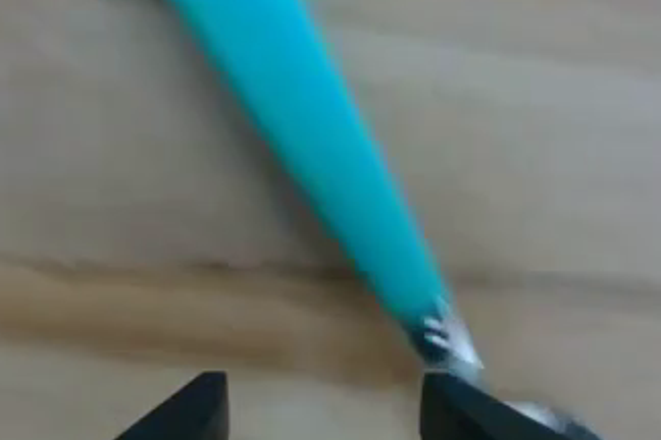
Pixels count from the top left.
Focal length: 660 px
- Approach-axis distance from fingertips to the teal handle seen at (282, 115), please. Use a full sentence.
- The along-axis distance from the fingertips to the teal handle seen at (282, 115) works out to 1.0 cm.
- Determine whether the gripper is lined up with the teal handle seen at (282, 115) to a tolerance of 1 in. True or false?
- false
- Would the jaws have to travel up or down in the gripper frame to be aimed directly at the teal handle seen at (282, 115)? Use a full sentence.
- To aim directly at the teal handle seen at (282, 115), the end effector must shift, in its own frame, up.
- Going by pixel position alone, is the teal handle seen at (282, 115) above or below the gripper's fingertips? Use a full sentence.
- In the image, the teal handle seen at (282, 115) is above the gripper's fingertips.
